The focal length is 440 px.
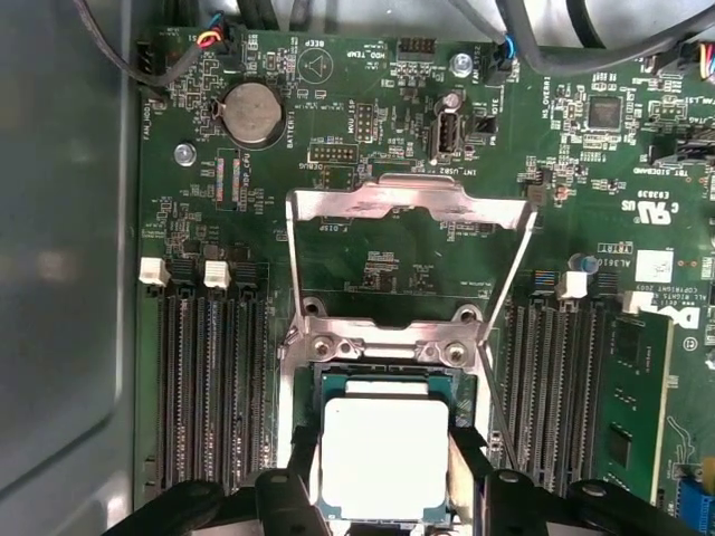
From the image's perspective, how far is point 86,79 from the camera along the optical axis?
0.13 meters

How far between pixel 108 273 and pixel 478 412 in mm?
138

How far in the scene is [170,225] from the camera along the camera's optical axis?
157 millimetres

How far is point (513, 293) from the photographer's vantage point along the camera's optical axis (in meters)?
0.16

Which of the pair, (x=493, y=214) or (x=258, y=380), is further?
(x=258, y=380)

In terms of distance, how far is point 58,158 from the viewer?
0.12 meters

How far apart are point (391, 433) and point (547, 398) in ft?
0.20

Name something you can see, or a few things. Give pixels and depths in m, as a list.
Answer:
- open motherboard socket (380, 336): 0.151 m
- cpu (385, 452): 0.149 m

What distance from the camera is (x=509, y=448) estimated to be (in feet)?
0.53

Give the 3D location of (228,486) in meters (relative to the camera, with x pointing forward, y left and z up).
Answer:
(0.161, 0.047, -0.078)

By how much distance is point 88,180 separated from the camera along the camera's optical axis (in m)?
0.13

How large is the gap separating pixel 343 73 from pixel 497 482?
0.447 ft

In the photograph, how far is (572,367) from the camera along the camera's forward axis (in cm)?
15.8

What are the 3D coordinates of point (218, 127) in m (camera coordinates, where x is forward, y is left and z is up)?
(0.154, 0.049, 0.051)

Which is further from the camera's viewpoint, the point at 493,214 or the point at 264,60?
the point at 264,60

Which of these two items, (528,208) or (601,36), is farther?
(601,36)

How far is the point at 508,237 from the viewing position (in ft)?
0.52

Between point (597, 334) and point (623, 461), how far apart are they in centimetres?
4.2
